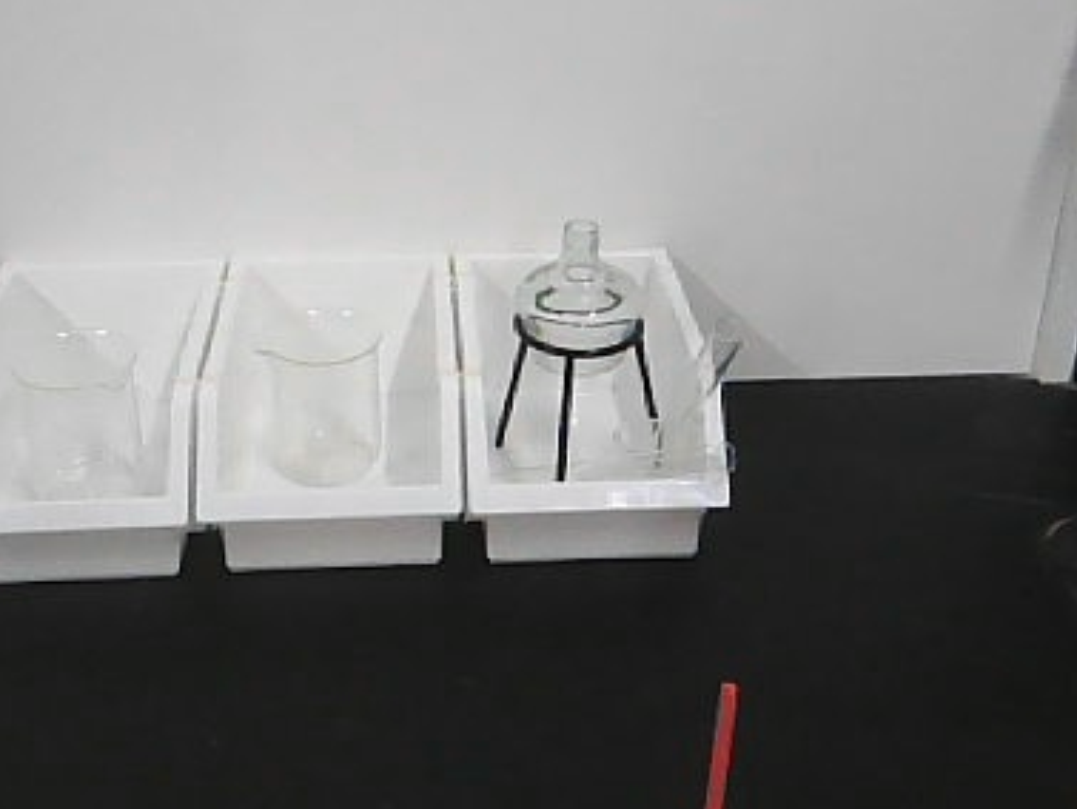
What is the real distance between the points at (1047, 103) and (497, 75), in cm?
39.1
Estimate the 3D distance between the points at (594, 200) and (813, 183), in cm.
15.5
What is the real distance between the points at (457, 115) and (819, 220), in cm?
27.1
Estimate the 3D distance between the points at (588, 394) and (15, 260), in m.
0.418
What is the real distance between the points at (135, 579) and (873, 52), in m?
0.595
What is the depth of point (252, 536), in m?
0.831
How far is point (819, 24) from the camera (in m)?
0.948
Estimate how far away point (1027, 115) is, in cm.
99.5
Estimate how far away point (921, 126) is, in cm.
98.9
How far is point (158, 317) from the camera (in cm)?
98.9
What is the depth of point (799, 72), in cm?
96.1
